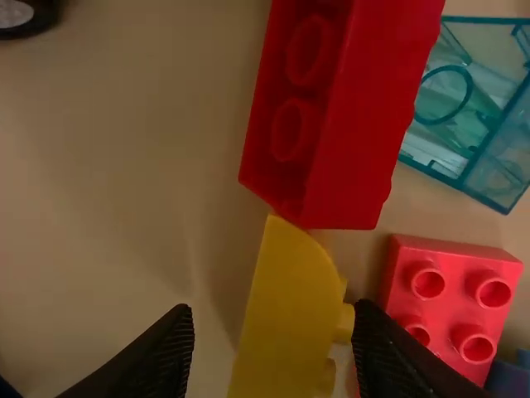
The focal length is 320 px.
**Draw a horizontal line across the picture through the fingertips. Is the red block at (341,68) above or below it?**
above

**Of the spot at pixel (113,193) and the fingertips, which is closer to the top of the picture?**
the spot at pixel (113,193)

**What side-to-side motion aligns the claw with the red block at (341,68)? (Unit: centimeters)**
right by 1.1 centimeters

